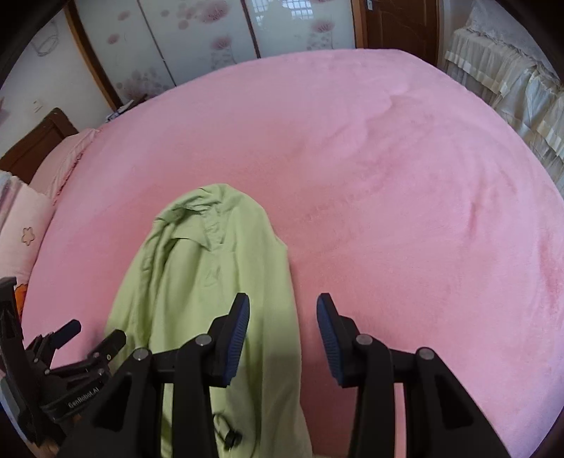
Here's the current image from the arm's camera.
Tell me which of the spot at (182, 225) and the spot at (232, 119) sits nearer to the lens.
spot at (182, 225)
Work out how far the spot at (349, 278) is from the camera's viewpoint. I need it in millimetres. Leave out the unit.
180
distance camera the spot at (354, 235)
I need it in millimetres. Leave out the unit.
199
